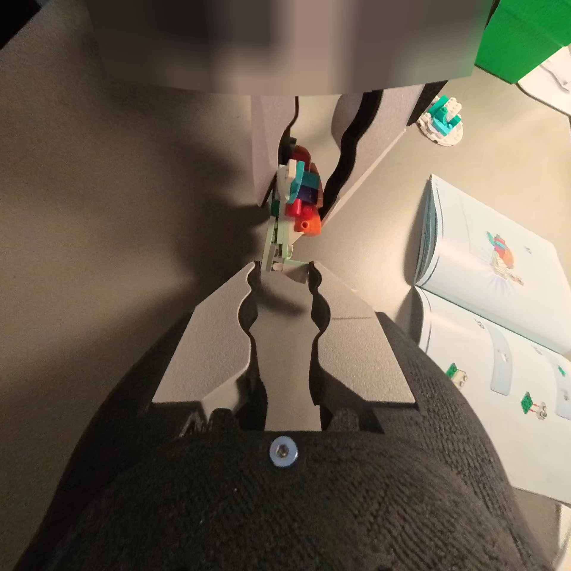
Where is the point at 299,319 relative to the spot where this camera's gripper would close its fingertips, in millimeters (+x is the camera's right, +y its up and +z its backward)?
(10, -37, -11)

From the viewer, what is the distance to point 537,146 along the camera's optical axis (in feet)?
1.046

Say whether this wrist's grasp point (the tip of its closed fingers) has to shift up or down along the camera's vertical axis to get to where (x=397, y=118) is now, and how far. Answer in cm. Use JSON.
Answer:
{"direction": "up", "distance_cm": 6.5}

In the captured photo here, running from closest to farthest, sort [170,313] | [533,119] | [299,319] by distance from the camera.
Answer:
[170,313] < [299,319] < [533,119]

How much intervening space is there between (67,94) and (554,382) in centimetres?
41.4

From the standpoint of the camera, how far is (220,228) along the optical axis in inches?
6.48

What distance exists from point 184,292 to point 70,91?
0.155 m

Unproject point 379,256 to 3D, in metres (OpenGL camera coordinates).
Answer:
(0.078, 0.024, -0.198)

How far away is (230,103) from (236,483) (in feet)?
0.780

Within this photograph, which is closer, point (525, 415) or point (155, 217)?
point (155, 217)

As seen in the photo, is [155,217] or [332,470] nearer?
[332,470]

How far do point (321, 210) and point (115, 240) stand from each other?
0.125 m

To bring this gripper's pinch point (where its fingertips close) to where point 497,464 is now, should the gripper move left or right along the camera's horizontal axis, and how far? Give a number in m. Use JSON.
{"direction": "right", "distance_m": 0.046}

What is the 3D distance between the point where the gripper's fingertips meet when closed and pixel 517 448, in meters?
0.223

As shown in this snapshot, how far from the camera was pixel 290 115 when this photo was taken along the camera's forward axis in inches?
4.31

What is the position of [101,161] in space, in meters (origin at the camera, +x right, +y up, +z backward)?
(-0.117, 0.079, -0.153)

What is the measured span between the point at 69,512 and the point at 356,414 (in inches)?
2.41

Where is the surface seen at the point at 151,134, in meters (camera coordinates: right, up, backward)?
(-0.093, 0.105, -0.167)

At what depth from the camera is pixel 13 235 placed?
13.0cm

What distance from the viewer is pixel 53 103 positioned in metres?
0.153

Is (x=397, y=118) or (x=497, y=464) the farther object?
(x=397, y=118)

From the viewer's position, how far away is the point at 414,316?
0.633 feet

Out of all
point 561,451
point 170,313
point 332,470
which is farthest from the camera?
point 561,451

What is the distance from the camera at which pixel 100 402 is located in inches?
4.83

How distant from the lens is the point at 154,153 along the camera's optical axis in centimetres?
16.4

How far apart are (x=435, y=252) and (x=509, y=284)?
0.271ft

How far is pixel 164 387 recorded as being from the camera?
0.067 metres
